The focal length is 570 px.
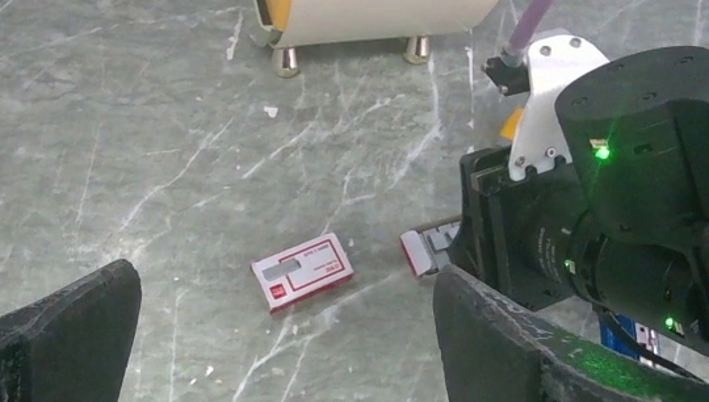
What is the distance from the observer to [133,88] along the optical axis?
1.553 feet

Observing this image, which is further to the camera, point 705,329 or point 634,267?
point 634,267

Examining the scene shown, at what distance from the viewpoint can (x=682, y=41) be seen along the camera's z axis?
62.1 centimetres

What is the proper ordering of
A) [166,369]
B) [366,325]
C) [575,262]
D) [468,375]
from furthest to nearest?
[366,325] → [166,369] → [575,262] → [468,375]

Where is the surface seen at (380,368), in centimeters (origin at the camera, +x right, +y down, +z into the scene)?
(1.8, 12.2, 41.5)

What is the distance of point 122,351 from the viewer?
130 mm

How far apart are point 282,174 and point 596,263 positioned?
26.2 centimetres

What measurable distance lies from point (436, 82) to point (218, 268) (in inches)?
10.50

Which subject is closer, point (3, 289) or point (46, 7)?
point (3, 289)

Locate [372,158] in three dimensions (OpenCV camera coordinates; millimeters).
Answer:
(14, -36, 489)

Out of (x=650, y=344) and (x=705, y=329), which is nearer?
(x=705, y=329)

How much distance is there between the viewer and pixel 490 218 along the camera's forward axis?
0.324m

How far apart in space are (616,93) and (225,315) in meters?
0.295

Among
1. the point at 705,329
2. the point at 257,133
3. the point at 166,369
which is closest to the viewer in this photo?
the point at 705,329

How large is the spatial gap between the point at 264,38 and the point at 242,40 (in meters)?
0.098

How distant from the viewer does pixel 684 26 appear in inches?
24.84

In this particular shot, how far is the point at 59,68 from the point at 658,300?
467mm

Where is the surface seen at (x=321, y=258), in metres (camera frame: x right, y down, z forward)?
(-0.026, 0.043, 0.425)

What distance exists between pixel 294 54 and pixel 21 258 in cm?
27.4

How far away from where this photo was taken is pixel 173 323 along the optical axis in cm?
39.9

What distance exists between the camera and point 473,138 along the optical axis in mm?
518

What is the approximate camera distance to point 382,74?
0.529m

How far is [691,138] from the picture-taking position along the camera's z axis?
0.206 metres
